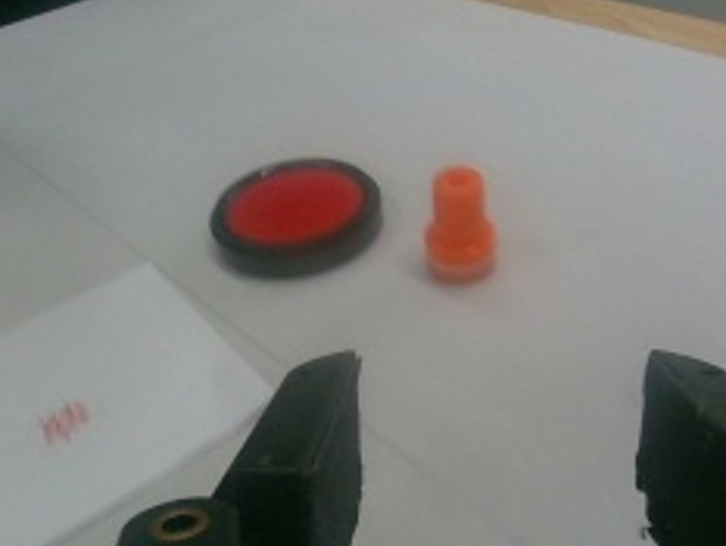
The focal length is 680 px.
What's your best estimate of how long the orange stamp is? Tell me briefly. 4.2 cm end to end.
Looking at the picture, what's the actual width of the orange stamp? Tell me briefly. 2.4 cm wide.
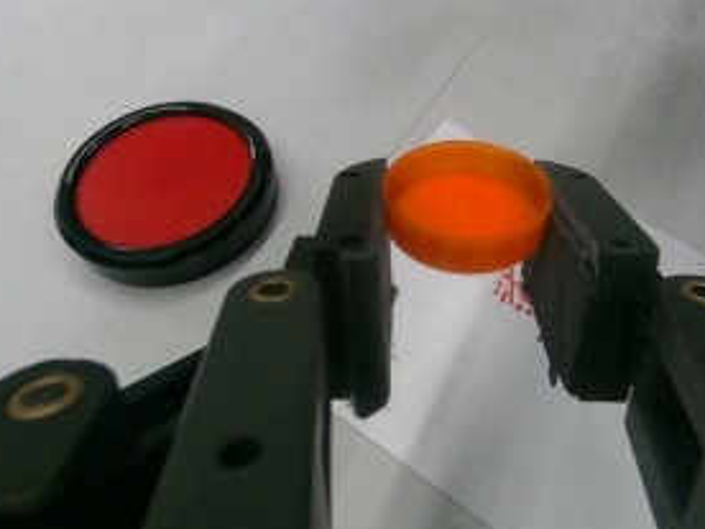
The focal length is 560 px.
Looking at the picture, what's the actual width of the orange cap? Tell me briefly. 2.5 cm wide.
